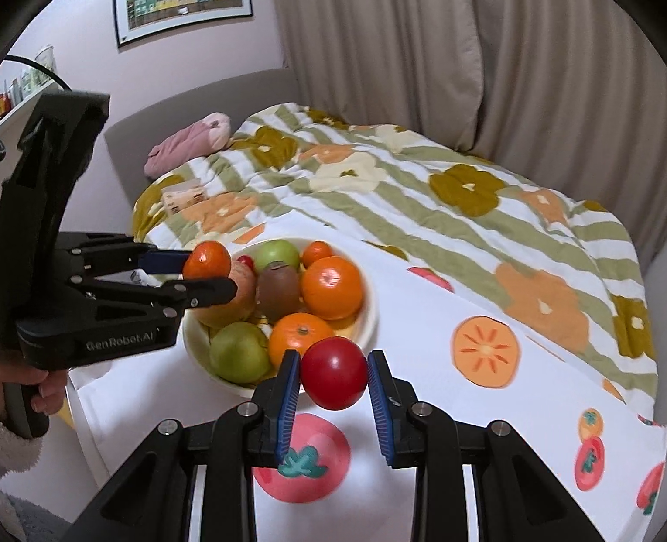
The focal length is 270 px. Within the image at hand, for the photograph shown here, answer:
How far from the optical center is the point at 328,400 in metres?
0.103

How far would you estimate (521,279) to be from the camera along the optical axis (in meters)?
0.511

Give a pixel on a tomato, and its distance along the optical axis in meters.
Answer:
(333, 372), 0.103 meters

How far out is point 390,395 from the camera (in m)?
0.080

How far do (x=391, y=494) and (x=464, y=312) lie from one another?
7.86 inches

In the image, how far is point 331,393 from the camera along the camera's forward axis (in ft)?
0.333

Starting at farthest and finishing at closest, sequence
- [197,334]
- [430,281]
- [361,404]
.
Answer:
[430,281] → [197,334] → [361,404]

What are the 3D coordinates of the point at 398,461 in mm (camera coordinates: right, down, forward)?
(18, 51, 58)

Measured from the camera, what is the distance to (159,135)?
872mm

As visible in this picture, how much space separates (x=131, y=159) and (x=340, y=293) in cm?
117.0

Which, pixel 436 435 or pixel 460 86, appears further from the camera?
pixel 460 86

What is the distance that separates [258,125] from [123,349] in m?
1.228

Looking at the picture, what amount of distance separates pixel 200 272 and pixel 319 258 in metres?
0.140

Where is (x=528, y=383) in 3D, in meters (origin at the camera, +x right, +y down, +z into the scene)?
(0.197, 0.109, 0.198)

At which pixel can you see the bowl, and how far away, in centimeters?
[371, 317], 23.3 centimeters

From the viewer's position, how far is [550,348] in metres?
0.227

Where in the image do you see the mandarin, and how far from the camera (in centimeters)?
(207, 260), 16.4 centimeters

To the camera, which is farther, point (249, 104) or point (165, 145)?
point (249, 104)

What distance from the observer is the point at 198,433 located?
62 mm

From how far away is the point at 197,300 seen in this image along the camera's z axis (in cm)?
14.6
